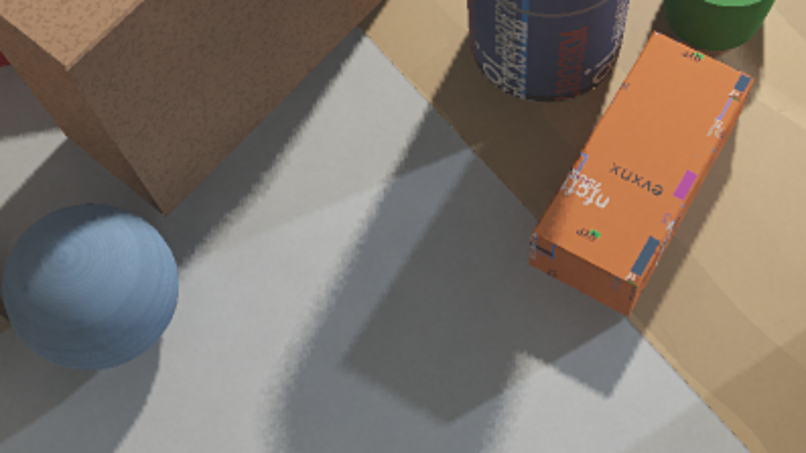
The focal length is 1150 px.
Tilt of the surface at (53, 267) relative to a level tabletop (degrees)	9°
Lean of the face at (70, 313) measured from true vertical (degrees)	51°
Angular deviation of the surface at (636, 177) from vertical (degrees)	90°
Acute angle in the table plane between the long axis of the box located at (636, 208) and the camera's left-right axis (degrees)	58°
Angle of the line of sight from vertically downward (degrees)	24°
